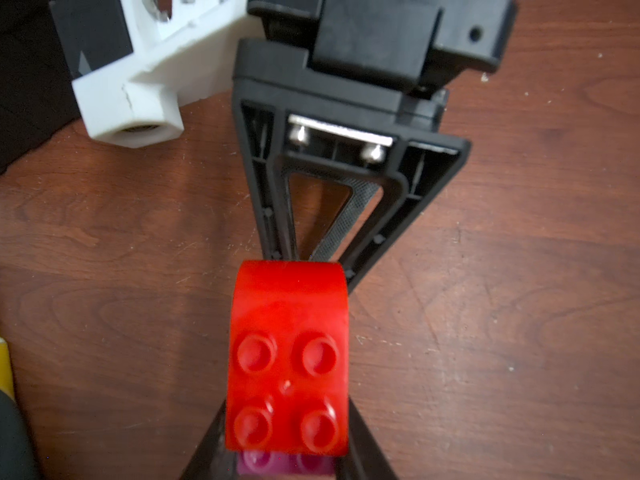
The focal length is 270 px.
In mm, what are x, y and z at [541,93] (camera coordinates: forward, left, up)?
(195, -142, 89)

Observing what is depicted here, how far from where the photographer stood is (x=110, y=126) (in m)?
0.091

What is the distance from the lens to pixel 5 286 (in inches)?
6.65

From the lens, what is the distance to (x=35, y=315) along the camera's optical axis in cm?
16.5

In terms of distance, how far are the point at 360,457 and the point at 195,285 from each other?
14.3cm

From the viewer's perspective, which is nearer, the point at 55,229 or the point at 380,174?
the point at 380,174

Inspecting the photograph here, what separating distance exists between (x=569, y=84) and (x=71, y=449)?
0.387 m

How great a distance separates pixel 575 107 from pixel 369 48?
0.194 metres

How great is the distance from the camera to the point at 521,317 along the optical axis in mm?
168

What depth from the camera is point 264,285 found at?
0.239 ft

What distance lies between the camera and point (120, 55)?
0.088m

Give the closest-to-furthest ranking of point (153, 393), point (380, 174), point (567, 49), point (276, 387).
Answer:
point (276, 387) < point (380, 174) < point (153, 393) < point (567, 49)

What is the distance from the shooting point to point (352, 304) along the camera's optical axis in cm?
16.9

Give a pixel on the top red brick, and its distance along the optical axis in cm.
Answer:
(287,332), 6.9 cm

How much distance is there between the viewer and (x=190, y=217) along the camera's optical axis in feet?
0.589

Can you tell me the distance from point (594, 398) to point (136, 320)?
271 mm

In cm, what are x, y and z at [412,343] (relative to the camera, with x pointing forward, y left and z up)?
(16.5, -5.3, -5.8)

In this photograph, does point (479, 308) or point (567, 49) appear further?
point (567, 49)
